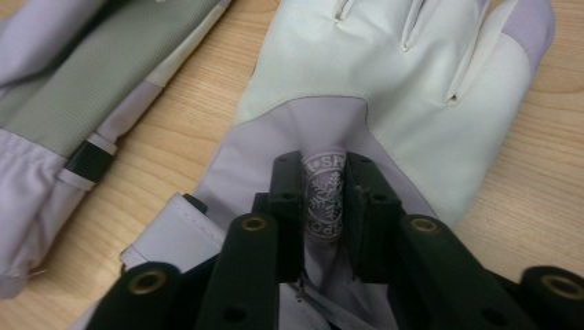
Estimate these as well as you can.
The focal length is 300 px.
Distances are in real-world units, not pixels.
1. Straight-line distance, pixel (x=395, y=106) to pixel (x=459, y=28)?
About 3.6 cm.
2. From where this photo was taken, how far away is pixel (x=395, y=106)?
About 11.5 cm.
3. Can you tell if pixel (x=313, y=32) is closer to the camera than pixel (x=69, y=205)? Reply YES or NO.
YES.
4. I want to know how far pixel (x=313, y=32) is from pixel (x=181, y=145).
About 9.2 cm.
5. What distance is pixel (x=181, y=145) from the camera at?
About 16.0 cm.
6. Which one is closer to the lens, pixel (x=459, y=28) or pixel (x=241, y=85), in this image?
Pixel (x=459, y=28).
